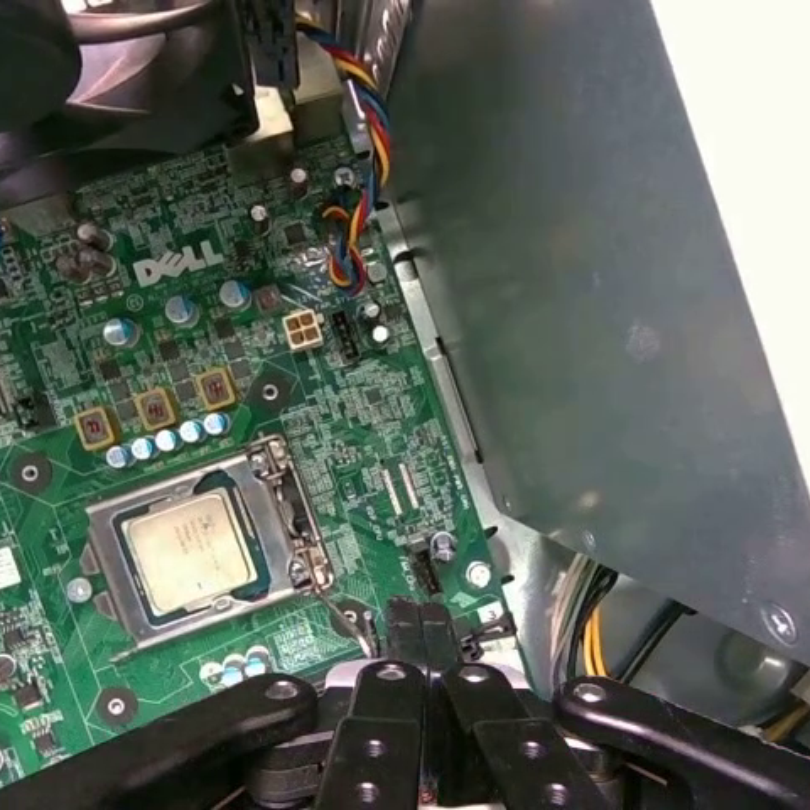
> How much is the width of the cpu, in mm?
Roughly 33 millimeters.
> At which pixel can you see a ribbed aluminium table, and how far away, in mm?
No ribbed aluminium table in this image.
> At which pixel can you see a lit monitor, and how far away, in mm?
Not found.
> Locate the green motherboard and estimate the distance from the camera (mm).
(x=189, y=361), 204 millimeters
